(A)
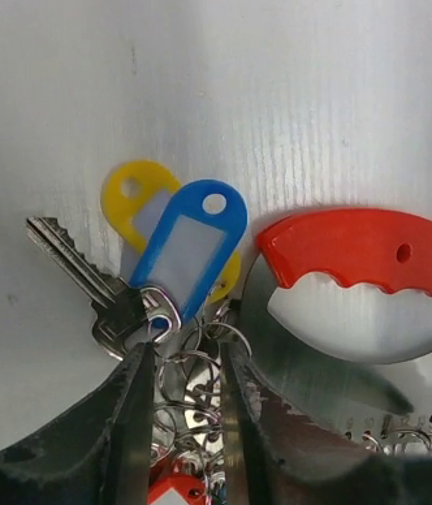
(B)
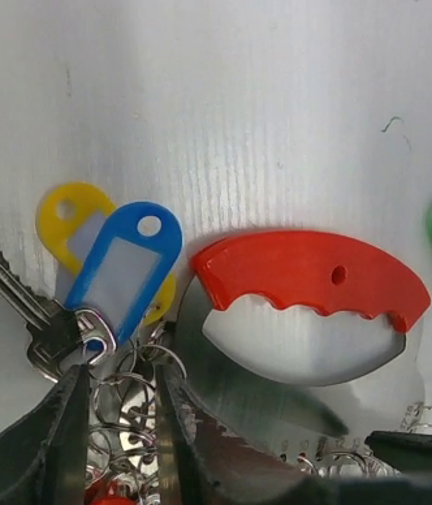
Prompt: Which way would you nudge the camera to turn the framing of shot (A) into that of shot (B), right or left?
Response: Right.

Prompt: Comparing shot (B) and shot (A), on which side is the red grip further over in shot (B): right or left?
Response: Left.

